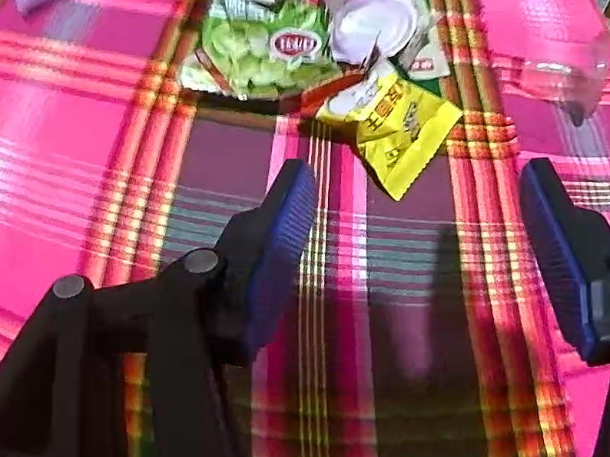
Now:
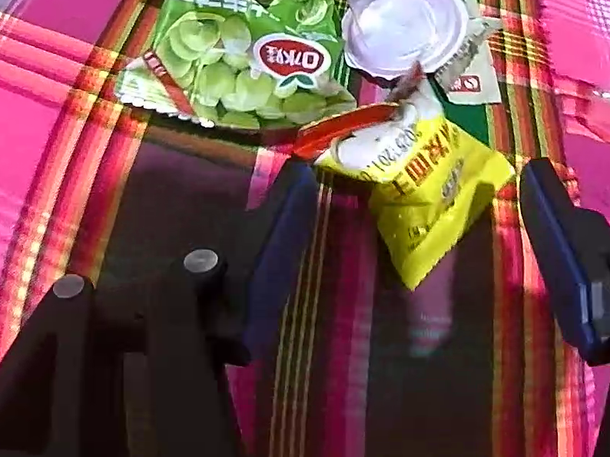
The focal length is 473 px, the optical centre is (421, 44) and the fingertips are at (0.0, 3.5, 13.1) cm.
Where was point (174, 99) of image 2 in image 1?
[218, 82]
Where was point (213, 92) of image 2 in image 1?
[245, 75]
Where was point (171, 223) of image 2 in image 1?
[221, 170]
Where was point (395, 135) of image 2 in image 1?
[365, 89]
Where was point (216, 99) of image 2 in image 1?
[247, 79]
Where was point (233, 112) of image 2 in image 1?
[259, 86]
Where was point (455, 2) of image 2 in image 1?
[408, 7]
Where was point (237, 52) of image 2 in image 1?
[259, 47]
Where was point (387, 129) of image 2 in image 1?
[360, 86]
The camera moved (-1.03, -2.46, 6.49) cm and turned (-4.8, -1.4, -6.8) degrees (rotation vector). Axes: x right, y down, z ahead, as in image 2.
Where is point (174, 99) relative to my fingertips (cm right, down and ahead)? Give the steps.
Match in image 1: (218, 82)
Lens distortion: large, but it has little effect on this depth
With the camera's turn undone = (218, 82) rotated by (4.8, 1.4, 6.8) degrees = (231, 19)
Parallax in y = 19 − 99 = -80 px
Pixels from centre = 19 − 44 = -25 px
Depth = (focal length × move down − pixels from centre × move ahead) ÷ parallax = (473 × (-2.46) − (-25) × 6.49) ÷ (-80) = (-1163.58 − (-162.25)) ÷ (-80) = -1001.33 ÷ (-80) = 12.5 cm
Right of the camera ≈ -7.2 cm
Down from the camera ≈ 1.6 cm
Offset = (right, down, depth) − fingertips = (-7.2, 1.6, 12.5) − (0.0, 3.5, 13.1) = (-7.2, -1.9, -0.6) cm
Between the fingers? no
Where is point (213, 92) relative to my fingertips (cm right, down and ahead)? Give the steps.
Match in image 1: (245, 75)
Lens distortion: large, but it has little effect on this depth
With the camera's turn undone = (245, 75) rotated by (4.8, 1.4, 6.8) degrees = (258, 15)
Parallax in y = 15 − 92 = -77 px
Pixels from centre = 15 − 44 = -29 px
Depth = (focal length × move down − pixels from centre × move ahead) ÷ parallax = (473 × (-2.46) − (-29) × 6.49) ÷ (-77) = (-1163.58 − (-188.21)) ÷ (-77) = -975.37 ÷ (-77) = 12.7 cm
Right of the camera ≈ -6.0 cm
Down from the camera ≈ 1.4 cm
Offset = (right, down, depth) − fingertips = (-6.0, 1.4, 12.7) − (0.0, 3.5, 13.1) = (-6.0, -2.1, -0.4) cm
Between the fingers? no
